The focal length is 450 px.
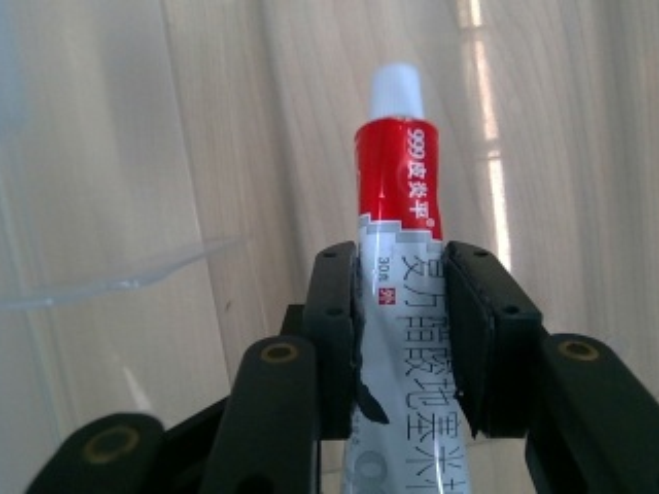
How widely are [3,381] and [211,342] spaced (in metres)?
0.072

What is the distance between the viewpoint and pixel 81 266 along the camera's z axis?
15.9cm

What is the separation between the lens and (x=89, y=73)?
15.3cm

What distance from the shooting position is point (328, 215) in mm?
159

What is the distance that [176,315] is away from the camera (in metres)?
0.162

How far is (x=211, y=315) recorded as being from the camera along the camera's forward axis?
0.531 feet

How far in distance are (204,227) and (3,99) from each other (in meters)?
0.076

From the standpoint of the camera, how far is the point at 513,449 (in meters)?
0.170

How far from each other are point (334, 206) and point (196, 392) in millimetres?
83

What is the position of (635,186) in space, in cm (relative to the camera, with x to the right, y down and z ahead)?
(11.4, -2.3, 15.8)

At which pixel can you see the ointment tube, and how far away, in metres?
(398, 186), 0.095 metres

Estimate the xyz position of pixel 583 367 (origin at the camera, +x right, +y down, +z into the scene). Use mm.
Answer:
(37, 17, 62)

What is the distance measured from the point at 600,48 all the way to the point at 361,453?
6.26 inches

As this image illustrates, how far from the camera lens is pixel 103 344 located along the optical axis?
162 millimetres

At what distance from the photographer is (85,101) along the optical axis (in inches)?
6.06
